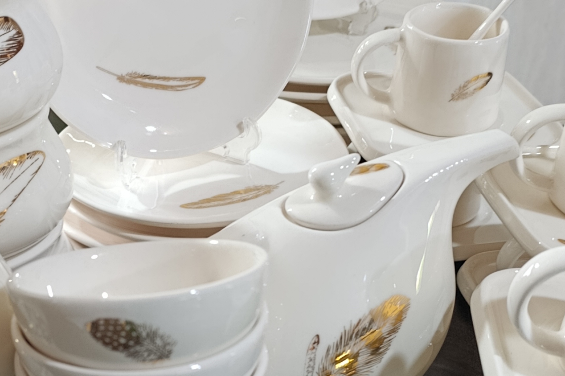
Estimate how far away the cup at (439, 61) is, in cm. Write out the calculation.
Opposite edges: (351, 69), (504, 69)
Real size ≈ 9.3 cm
Size in pixels = 504 - 351 = 153 px
Focal length ≈ 900 px
Distance = focal length × real size / size in pixels = 900 × 9.3 / 153 = 54.7 cm
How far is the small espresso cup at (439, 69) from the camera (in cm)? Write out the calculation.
Opposite edges: (351, 69), (504, 69)
Real size ≈ 9.3 cm
Size in pixels = 504 - 351 = 153 px
Distance = focal length × real size / size in pixels = 900 × 9.3 / 153 = 54.7 cm
